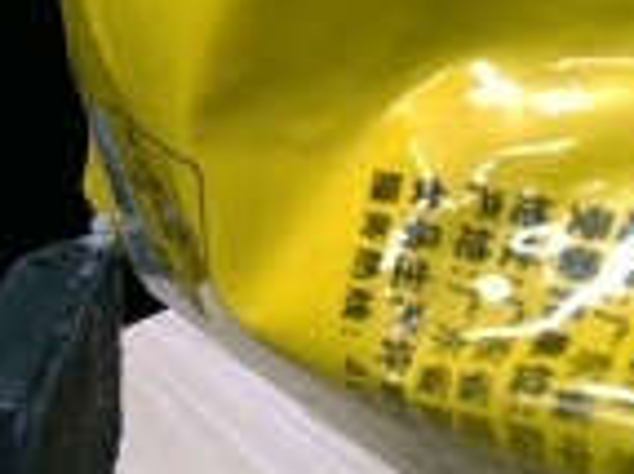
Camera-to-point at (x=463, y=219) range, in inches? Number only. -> 2.8
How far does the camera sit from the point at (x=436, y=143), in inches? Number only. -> 2.9
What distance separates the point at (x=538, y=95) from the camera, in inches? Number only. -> 2.8
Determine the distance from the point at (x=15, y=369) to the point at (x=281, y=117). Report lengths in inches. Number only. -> 1.4
